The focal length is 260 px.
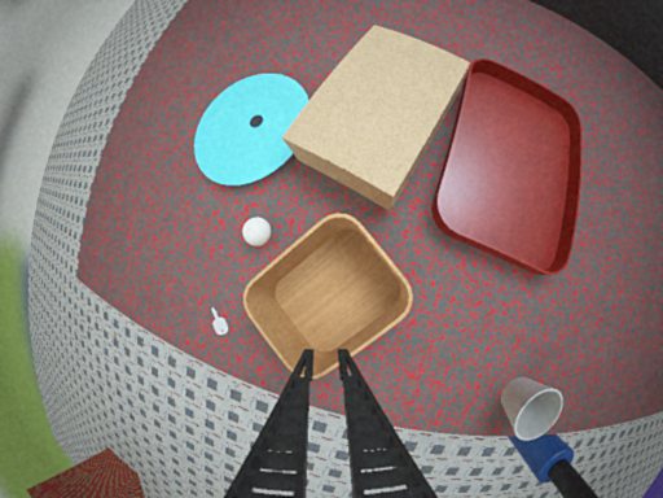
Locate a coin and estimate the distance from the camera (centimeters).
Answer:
[257,121], 38.2 centimeters

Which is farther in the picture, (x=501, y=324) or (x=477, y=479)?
(x=477, y=479)

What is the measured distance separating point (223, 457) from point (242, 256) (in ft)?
5.301

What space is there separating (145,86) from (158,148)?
0.262 m

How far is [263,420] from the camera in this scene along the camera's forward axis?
44.78 inches

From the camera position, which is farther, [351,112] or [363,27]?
[363,27]

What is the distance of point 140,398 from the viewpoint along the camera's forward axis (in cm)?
130.8

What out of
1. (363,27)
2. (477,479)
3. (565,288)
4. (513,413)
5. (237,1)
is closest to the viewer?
(513,413)

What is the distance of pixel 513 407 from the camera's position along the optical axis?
0.240 metres

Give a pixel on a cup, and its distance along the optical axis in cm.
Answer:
[535, 410], 24.9 cm

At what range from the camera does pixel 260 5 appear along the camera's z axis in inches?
16.67

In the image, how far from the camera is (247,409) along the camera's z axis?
45.52 inches

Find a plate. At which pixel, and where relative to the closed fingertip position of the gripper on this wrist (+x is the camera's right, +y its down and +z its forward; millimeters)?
(233, 132), offset (-163, -263, 234)

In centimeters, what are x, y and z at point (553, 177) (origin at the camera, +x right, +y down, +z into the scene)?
(35.2, -11.4, 29.5)

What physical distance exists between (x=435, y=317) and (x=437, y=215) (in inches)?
5.27

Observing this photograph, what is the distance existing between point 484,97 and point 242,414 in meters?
1.596

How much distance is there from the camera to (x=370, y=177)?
27.3 centimetres

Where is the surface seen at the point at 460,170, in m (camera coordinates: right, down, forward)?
(0.182, -0.111, 0.325)

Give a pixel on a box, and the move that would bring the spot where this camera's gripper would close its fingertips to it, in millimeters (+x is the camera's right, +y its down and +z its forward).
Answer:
[377, 113], offset (58, -226, 119)

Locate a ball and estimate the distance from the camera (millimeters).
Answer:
(257, 231), 333 millimeters

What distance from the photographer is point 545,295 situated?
0.291 m

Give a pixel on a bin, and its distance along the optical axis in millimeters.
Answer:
(328, 295), 346 millimeters

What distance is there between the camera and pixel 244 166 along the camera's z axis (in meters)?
0.376
